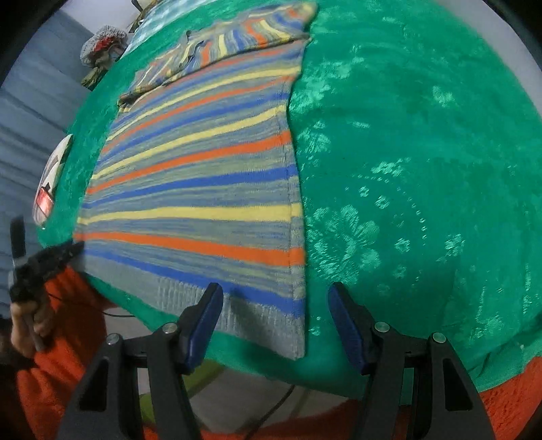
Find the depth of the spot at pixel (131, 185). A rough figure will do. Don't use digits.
One hundred ninety-eight millimetres.

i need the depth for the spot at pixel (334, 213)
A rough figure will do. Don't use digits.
One hundred twenty millimetres.

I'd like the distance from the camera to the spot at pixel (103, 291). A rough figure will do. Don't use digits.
One hundred ninety-two millimetres.

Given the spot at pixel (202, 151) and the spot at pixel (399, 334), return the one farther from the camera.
The spot at pixel (202, 151).

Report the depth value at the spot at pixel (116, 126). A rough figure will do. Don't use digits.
Two hundred seventy-three millimetres.

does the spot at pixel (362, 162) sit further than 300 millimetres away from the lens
No.

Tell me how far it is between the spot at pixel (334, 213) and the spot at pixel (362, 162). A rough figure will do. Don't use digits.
Thirty-nine millimetres.

